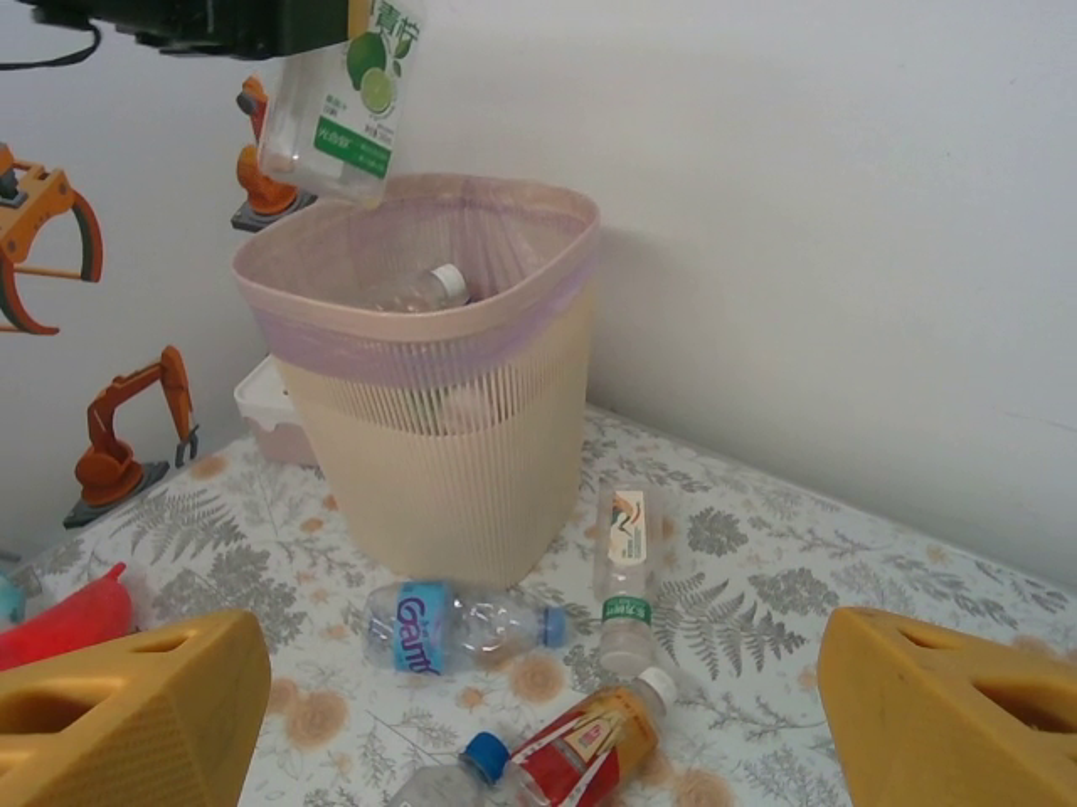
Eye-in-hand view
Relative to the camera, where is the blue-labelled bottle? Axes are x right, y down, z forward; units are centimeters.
(-7.3, 17.6, 52.7)
